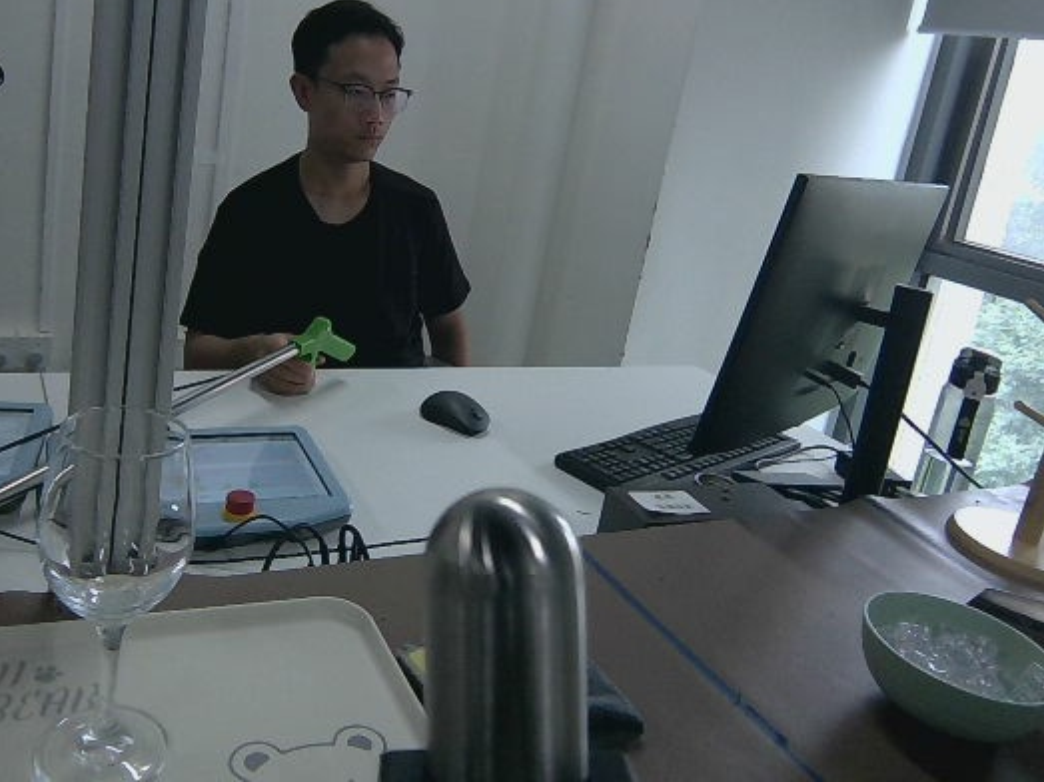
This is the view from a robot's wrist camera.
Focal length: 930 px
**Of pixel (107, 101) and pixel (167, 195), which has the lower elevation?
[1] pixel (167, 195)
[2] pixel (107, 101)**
[1]

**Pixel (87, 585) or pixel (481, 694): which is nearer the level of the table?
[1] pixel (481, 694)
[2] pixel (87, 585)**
[2]

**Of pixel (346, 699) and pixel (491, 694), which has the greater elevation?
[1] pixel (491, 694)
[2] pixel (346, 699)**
[1]

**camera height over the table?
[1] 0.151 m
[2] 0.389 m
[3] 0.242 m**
[2]

